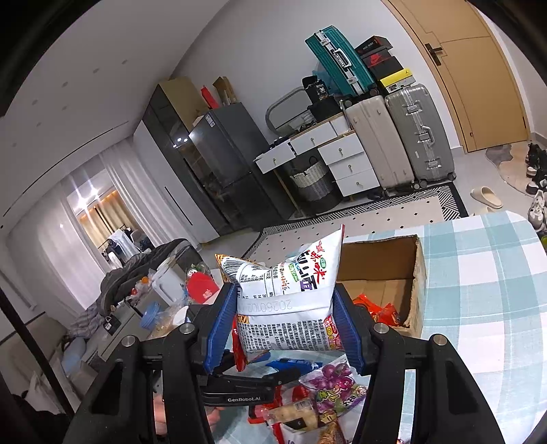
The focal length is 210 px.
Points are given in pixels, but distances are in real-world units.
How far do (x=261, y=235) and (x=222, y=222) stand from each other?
32.79 inches

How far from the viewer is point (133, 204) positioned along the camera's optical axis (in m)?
3.17

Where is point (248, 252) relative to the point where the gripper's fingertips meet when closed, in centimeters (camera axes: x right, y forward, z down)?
(-42.7, 243.0, 15.2)

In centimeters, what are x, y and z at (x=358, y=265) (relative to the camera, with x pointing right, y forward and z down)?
(15.9, 41.9, 6.1)

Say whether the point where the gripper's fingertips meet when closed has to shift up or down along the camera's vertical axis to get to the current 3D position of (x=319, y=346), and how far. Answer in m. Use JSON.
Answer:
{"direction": "down", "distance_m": 0.026}

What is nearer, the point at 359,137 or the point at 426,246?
the point at 426,246

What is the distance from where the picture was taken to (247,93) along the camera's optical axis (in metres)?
2.12

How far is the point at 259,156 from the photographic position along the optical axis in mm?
2166

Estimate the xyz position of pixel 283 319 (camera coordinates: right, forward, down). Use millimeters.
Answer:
(0, 111, 46)

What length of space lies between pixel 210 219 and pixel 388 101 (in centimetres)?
296.5

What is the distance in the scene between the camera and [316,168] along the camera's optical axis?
203.9 cm

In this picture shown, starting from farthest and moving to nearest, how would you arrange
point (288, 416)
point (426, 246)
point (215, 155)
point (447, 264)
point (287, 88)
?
1. point (215, 155)
2. point (287, 88)
3. point (426, 246)
4. point (447, 264)
5. point (288, 416)

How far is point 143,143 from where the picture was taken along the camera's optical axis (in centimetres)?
292.7

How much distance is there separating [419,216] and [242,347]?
1.55 metres

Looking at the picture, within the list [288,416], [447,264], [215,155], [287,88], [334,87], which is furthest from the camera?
[215,155]

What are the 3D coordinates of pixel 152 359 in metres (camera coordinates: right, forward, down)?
(-0.051, 0.060, 0.048)

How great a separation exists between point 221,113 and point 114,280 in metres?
2.13

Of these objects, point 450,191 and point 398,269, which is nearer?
point 398,269

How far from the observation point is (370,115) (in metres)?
1.41

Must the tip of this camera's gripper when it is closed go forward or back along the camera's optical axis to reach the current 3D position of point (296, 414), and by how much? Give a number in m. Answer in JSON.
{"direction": "forward", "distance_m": 0.099}

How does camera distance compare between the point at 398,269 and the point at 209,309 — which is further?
the point at 398,269

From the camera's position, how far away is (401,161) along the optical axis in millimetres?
1497

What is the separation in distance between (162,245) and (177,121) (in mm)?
1663

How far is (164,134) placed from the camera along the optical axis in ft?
8.31

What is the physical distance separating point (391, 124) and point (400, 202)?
66.2 centimetres

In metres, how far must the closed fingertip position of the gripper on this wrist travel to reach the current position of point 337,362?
0.25

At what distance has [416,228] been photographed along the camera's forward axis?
1.569 ft
